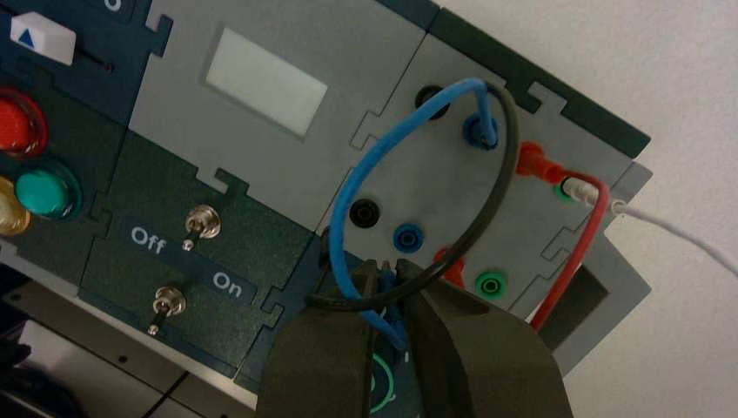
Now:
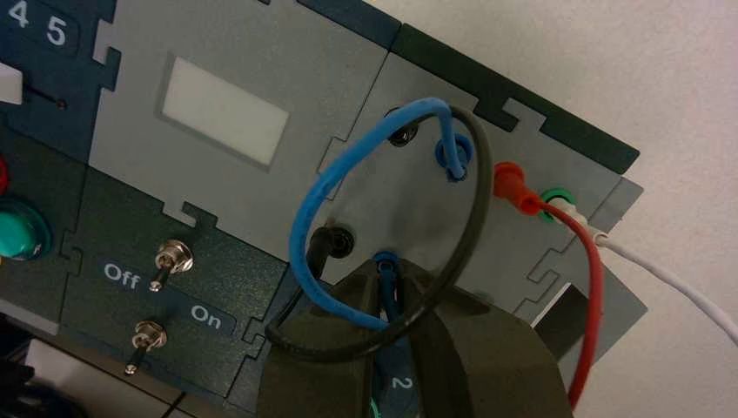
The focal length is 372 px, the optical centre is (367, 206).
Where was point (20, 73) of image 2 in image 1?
[74, 35]
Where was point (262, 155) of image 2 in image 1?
[298, 126]
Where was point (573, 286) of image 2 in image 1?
[584, 267]
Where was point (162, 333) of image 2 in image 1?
[182, 300]
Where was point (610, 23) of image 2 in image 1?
[620, 29]
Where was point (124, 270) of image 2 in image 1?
[151, 234]
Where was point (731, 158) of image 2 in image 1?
[727, 161]
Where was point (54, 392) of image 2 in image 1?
[44, 376]
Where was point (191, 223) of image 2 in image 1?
[223, 189]
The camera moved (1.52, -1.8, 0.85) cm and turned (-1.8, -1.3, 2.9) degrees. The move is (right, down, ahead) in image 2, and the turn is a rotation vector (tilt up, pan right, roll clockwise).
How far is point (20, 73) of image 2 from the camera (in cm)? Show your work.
Match in image 1: (74, 35)
Lens distortion: small
With the camera's turn undone = (74, 35) rotated by (1.8, 1.3, -2.9) degrees = (75, 39)
Shift in x = 75 - 20 = 55 px
Pixels from centre = 75 - 367 = -292 px
Depth = (focal length × move right - pixels from centre × move ahead) / shift = (372 × 1.52 - (-292) × 0.85) / 55 = (565.44 - (-248.2)) / 55 = 813.64 / 55 = 14.8 cm
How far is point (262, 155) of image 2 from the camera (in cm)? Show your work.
Match in image 1: (298, 126)
Lens distortion: small
With the camera's turn undone = (298, 126) rotated by (1.8, 1.3, -2.9) degrees = (302, 117)
Shift in x = 302 - 262 = 40 px
Pixels from centre = 302 - 367 = -65 px
Depth = (focal length × move right - pixels from centre × move ahead) / shift = (372 × 1.52 - (-65) × 0.85) / 40 = (565.44 - (-55.25)) / 40 = 620.69 / 40 = 15.5 cm
